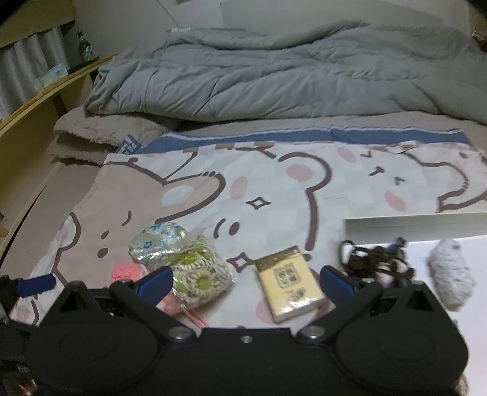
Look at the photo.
After spinning the image half a turn, is the white box at (411, 221) on the left-hand side? yes
If one arm comes in from the left edge of the photo and another from the right, which arm is nearer to the white box at (411, 221), right or left? right
